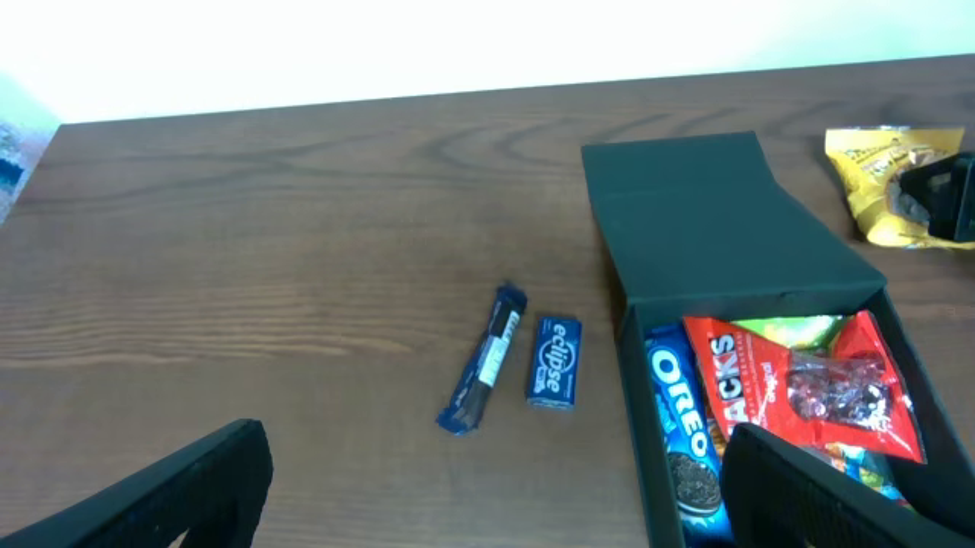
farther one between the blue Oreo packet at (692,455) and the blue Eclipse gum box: the blue Eclipse gum box
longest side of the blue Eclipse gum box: 8.0 centimetres
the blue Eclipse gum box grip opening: 3.7 centimetres
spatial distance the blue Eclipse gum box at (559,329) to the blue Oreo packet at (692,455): 14.6 centimetres
